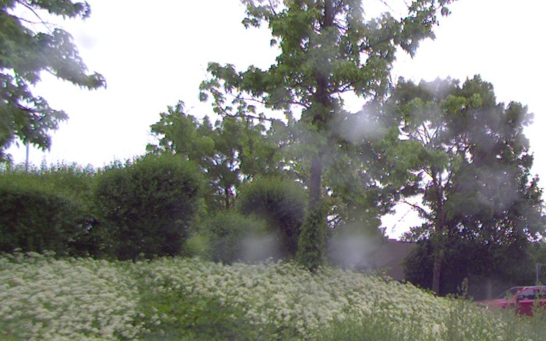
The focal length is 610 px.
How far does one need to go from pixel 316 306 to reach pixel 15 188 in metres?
4.65

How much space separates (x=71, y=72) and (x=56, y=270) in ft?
7.53

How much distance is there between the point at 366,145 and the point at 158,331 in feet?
17.0

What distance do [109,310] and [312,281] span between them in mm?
2968

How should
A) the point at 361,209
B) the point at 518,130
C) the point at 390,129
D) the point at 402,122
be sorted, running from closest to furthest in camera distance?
the point at 390,129 < the point at 402,122 < the point at 518,130 < the point at 361,209

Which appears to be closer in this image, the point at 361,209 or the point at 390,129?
the point at 390,129

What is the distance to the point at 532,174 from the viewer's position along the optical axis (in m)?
34.8

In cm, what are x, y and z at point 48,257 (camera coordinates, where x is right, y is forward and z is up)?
(-278, 824, -109)

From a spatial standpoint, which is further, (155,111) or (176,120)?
(155,111)

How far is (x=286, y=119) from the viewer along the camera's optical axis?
33.9ft

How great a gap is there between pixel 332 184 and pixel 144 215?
3.46 meters

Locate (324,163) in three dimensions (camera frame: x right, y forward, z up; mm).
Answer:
(961, 11208, 134)

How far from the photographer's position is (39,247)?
8.68m

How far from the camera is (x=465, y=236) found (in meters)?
33.3

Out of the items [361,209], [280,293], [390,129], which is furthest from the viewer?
[361,209]

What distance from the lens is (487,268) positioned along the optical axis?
34540mm

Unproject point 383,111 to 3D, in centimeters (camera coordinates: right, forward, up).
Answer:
(186, 1018, 96)

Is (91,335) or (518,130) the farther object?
(518,130)

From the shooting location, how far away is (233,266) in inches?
322

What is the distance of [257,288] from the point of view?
7115 mm

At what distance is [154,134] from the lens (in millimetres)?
18051

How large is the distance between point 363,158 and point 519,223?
26.0 meters

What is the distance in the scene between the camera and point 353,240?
3638 centimetres
